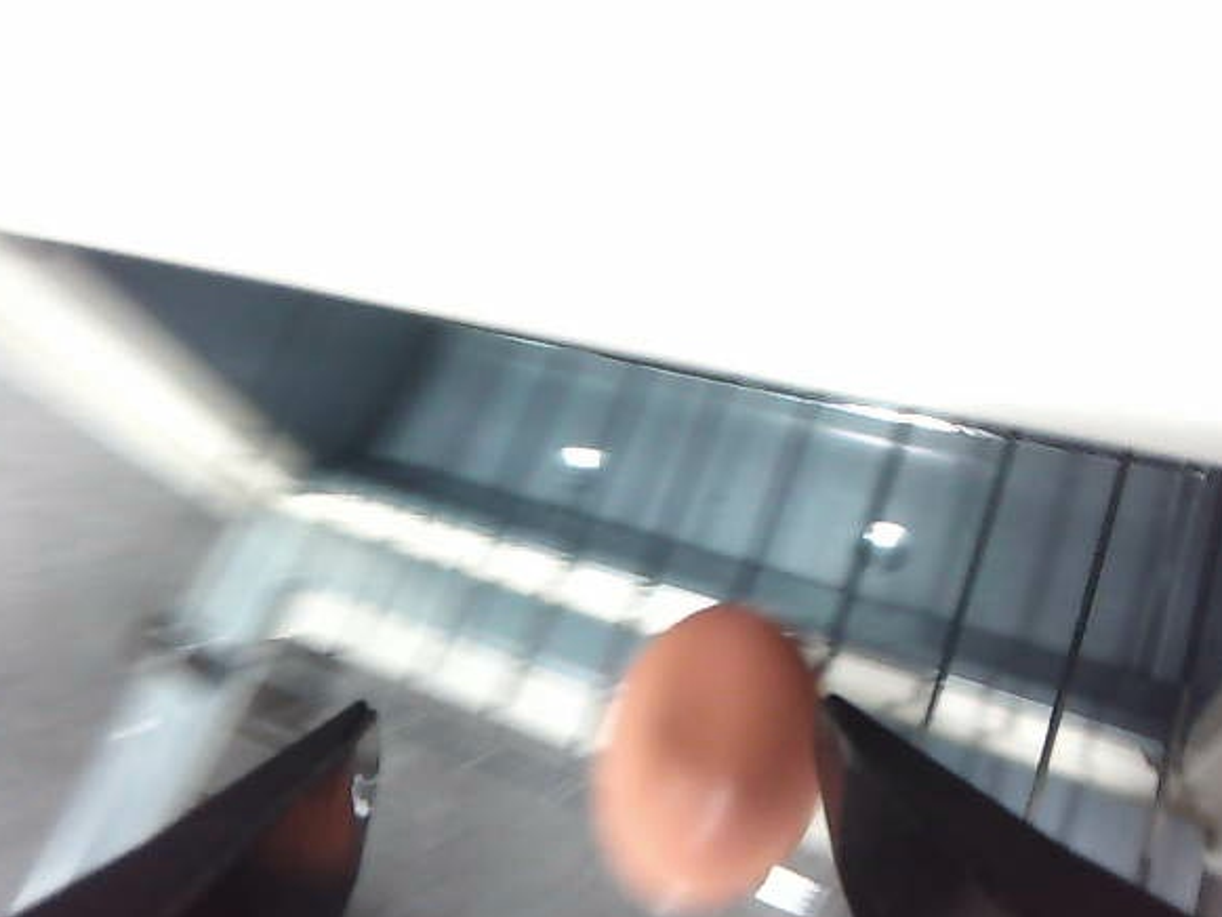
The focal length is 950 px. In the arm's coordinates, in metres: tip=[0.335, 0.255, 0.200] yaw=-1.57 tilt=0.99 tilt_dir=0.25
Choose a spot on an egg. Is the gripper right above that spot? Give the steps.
Egg: pixel (701, 798)
Spot straight below the gripper: (731, 853)
Error right in the picture ≈ -0.004 m
Error up in the picture ≈ 0.010 m
Picture right, in the arm's axes = (cos(yaw), sin(yaw)) = (cos(-1.57), sin(-1.57)) = (0.001, -1.000)
Picture up, in the arm's axes = (-sin(yaw), cos(yaw)) = (1.000, 0.001)
Move = error right × picture right + error up × picture up = -0.004 × (0.001, -1.000) + 0.010 × (1.000, 0.001) = (0.010, 0.004) m
New position = tip + move = (0.335, 0.255) + (0.010, 0.004) = (0.345, 0.259) m
Distance to move = √(0.010² + 0.004²) = 0.011 m
Lined up (within 0.02 m)? 0.011 < 0.02, so yes
